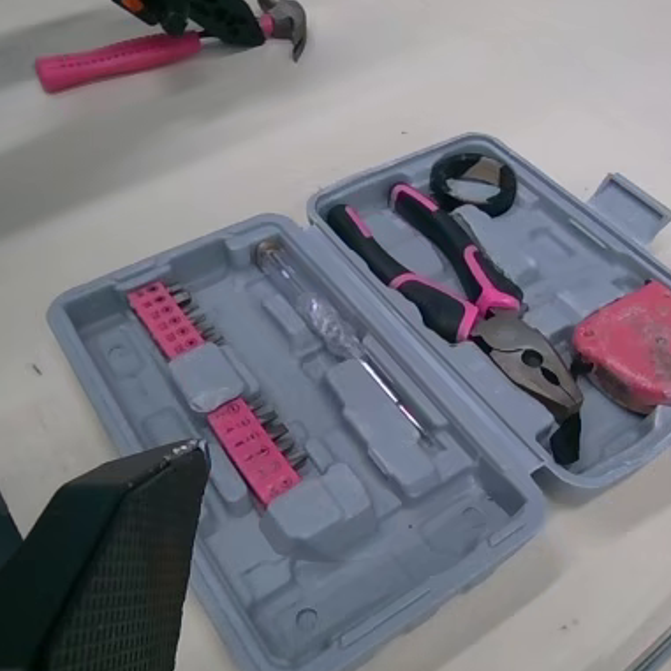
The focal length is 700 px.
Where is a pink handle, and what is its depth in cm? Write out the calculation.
Position in the image: (62, 73)
Opposite edges: (37, 76), (199, 44)
Size in pixels = sqrt((199 - 37)**2 + (76 - 44)**2) = 165 px
Real size ~ 10.4 cm
Depth = focal length * real size / size in pixels = 700 * 10.4 / 165 = 44.1 cm
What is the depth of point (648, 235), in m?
0.33
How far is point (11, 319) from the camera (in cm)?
32.0
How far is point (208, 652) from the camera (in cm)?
23.3
